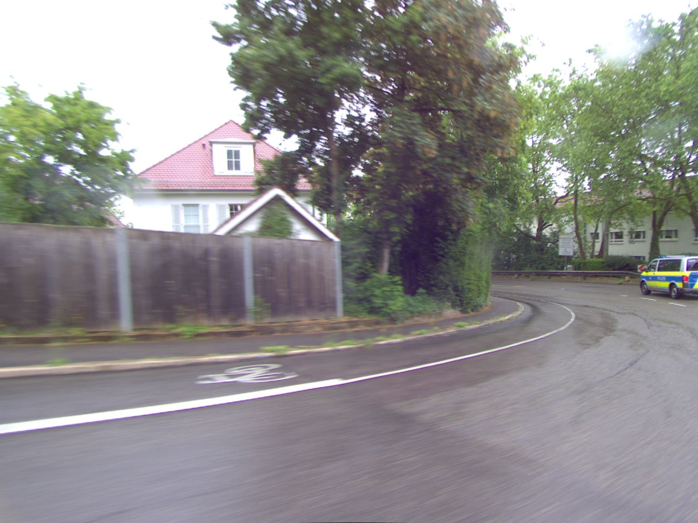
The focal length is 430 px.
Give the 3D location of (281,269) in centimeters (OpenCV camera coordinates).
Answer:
(-149, 18, 948)

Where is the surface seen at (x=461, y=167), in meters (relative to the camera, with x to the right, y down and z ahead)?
(2.76, -2.23, 10.52)

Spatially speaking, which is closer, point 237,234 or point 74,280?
point 74,280

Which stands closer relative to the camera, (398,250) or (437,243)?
(437,243)

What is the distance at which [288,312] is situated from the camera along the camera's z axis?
959 cm

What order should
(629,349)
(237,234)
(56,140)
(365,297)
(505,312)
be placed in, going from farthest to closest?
(56,140) > (505,312) > (365,297) > (237,234) > (629,349)

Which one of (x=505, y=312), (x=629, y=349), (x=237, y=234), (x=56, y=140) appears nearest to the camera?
(x=629, y=349)

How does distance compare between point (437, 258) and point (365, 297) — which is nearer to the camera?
point (365, 297)

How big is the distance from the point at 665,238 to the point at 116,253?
50.2m

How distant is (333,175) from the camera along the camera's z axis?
37.2ft

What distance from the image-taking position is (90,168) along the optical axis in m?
15.5

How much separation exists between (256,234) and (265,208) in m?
1.53

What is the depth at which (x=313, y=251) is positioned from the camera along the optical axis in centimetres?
998

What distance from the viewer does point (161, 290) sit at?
8083 millimetres

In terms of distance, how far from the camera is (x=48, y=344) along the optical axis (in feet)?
22.8

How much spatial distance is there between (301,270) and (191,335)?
276 cm

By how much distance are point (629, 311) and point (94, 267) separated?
641 inches

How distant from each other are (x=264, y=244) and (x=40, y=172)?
38.7 feet

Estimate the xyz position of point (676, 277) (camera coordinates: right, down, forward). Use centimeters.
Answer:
(1522, 72, 1967)

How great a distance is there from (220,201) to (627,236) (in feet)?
146

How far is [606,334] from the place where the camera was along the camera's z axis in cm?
1017

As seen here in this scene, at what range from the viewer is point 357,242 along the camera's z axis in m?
12.5

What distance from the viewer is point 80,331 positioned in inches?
290
